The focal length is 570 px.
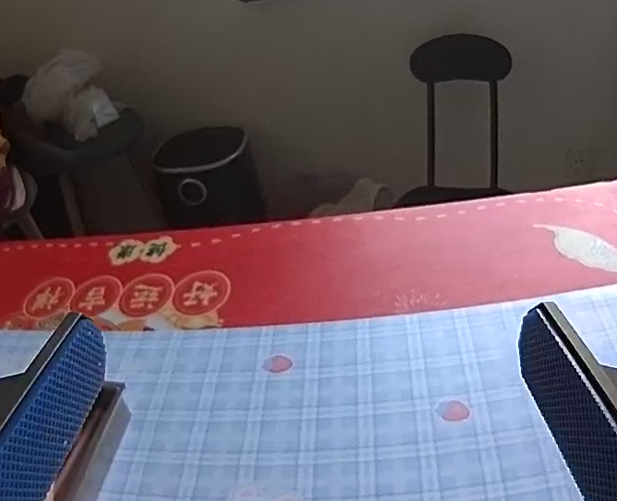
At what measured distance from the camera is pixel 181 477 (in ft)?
1.539

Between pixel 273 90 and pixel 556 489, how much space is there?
46.85 inches

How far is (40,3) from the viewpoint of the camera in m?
1.276

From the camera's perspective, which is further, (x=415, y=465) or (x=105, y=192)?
(x=105, y=192)

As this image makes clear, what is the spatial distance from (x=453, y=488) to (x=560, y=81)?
48.67 inches

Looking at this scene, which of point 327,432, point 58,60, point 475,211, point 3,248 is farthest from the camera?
point 58,60

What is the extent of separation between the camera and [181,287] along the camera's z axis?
2.282ft

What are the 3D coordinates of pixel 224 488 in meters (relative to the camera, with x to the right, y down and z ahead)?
(-0.070, 0.205, 0.455)

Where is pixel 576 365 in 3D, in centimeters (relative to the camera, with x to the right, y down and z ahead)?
(4.7, 2.2, 9.2)

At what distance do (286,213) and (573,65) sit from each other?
2.807 feet

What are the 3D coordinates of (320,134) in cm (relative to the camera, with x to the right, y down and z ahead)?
(3.0, -29.8, 144.7)

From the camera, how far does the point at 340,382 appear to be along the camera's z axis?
1.768ft

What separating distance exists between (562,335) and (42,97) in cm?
133.9

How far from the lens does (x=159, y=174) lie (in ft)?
4.285

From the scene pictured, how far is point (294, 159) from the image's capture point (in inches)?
58.57

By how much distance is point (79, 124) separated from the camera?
1214 mm

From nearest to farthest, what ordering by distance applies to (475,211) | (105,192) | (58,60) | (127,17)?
(475,211) < (58,60) < (127,17) < (105,192)

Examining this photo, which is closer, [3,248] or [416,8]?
[3,248]

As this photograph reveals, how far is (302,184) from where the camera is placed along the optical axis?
1.531m

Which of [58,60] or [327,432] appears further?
[58,60]

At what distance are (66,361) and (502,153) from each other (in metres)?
1.504

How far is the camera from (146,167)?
1499 millimetres

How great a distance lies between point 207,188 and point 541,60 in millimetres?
896
